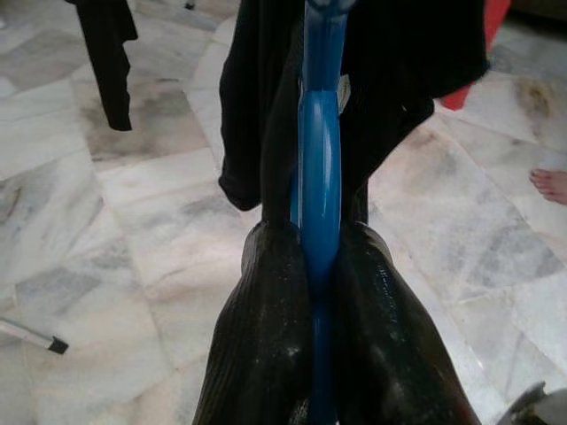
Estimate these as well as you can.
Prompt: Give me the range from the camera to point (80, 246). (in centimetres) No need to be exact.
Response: I'd say 84 centimetres.

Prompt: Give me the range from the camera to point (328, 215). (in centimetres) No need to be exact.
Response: I'd say 8 centimetres.

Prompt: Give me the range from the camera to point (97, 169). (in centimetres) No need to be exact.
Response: I'd say 94 centimetres.

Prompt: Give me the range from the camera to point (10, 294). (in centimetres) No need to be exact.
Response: I'd say 80 centimetres.

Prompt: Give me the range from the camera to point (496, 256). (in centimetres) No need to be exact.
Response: I'd say 86 centimetres.

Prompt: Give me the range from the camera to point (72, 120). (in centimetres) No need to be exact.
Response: I'd say 101 centimetres.

